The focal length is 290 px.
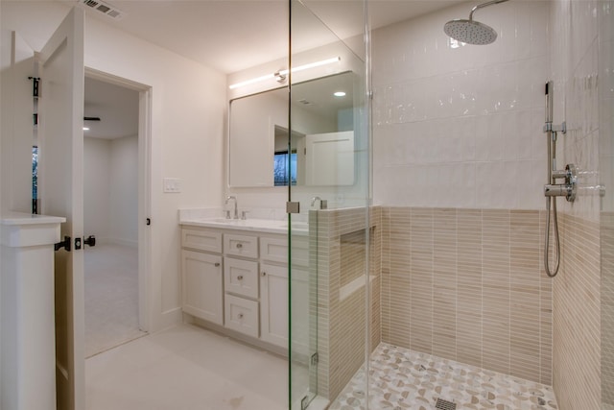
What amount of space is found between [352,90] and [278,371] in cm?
183

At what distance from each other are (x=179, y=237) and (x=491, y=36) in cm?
260

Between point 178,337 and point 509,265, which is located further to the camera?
point 178,337

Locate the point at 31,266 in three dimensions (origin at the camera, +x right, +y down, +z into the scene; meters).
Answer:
(-1.03, 0.23, 1.10)

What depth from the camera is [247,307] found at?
7.02 ft

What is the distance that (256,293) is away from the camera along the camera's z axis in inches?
82.5

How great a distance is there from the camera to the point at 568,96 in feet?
4.22

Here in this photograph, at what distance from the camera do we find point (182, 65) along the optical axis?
2600 millimetres

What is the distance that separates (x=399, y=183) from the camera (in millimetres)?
2113

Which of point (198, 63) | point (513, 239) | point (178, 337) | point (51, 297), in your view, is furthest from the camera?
point (198, 63)

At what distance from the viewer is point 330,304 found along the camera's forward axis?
4.94 feet

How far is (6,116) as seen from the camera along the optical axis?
1467 millimetres

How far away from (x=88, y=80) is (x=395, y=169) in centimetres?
337

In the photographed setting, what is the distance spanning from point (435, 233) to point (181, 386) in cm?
182

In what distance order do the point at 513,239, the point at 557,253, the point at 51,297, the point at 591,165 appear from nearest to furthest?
the point at 591,165 → the point at 51,297 → the point at 557,253 → the point at 513,239

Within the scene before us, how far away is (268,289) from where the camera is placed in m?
2.04

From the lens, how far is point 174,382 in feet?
5.74

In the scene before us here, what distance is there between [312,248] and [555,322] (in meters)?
1.38

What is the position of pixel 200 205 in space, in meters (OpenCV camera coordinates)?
(-1.01, 0.01, 2.77)

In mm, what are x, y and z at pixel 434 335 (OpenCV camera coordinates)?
(851, 873, 1974)

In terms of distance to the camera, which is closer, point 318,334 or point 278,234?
point 318,334

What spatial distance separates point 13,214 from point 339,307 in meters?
1.60

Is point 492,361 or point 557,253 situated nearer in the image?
point 557,253
